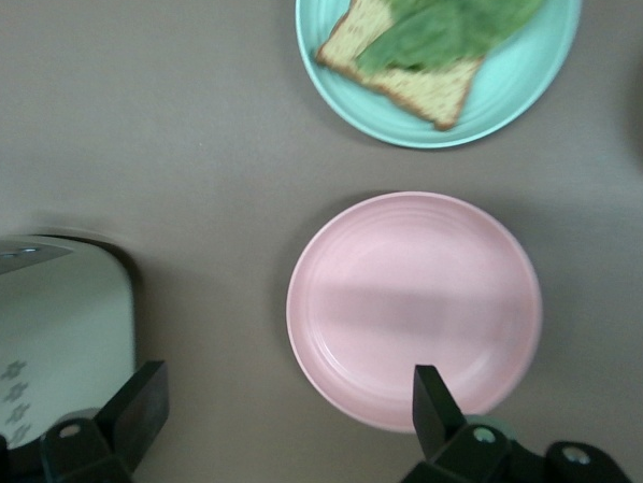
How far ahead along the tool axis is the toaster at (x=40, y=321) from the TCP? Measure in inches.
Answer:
Roughly 4in.
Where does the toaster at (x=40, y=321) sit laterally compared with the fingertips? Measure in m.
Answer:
Around 0.16m left.
